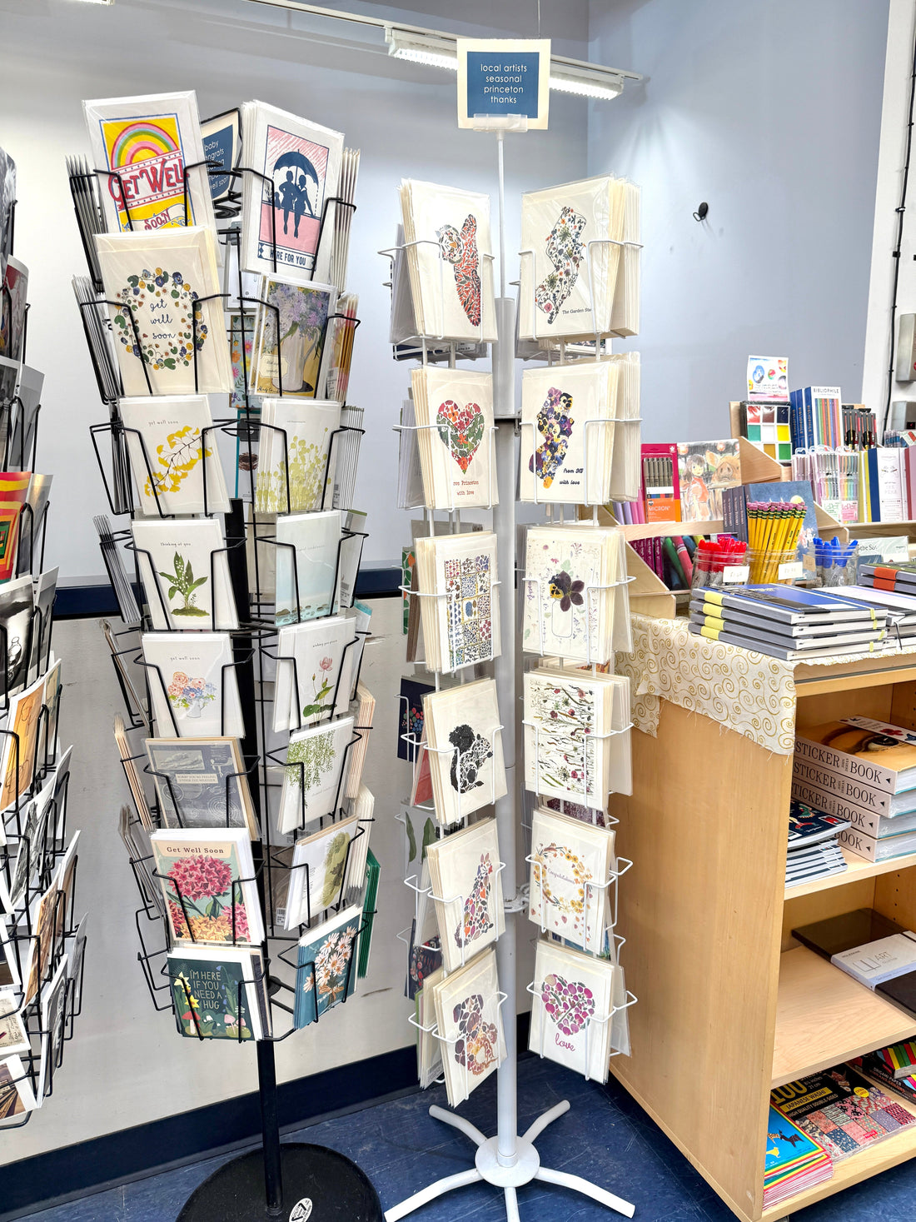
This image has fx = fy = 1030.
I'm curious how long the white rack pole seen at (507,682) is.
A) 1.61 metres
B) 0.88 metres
A)
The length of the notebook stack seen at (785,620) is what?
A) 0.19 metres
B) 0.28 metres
B)
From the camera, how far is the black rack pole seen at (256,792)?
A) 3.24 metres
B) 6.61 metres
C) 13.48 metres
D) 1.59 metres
D)
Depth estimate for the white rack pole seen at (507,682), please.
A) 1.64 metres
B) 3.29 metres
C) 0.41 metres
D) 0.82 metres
A)
